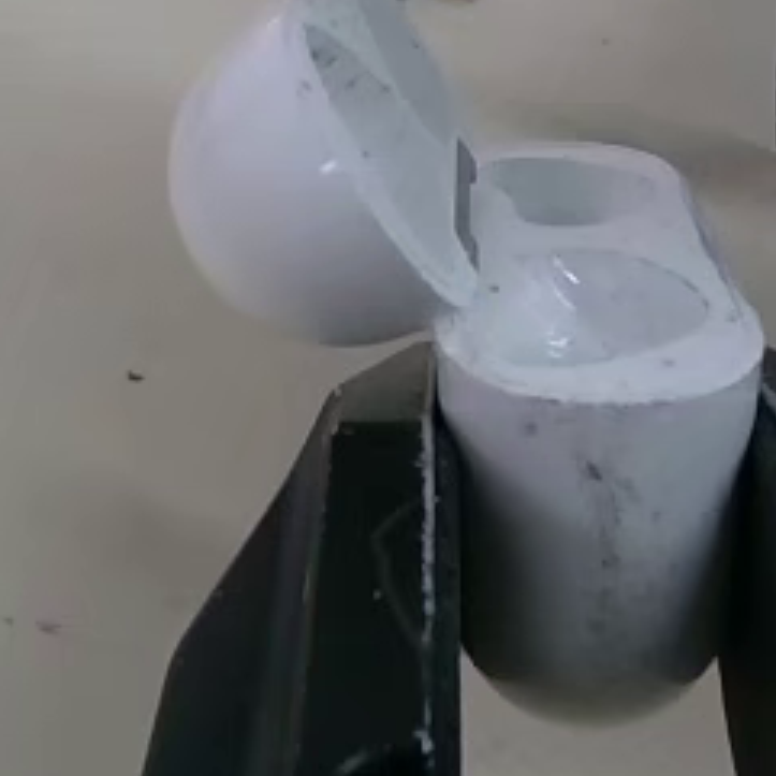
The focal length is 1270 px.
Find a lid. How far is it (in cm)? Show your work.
Position in the image: (320, 146)
Opposite edges: (245, 40), (415, 329)
Size in the image = √((415 − 245)² + (329 − 40)²) = 335 px
Physical size ≈ 1.9 cm
Distance from the camera = focal length × physical size ÷ size in the image = 1270 × 1.9 ÷ 335 = 7.2 cm
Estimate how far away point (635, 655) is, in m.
0.079
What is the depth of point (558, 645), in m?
0.078
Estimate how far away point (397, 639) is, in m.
0.063
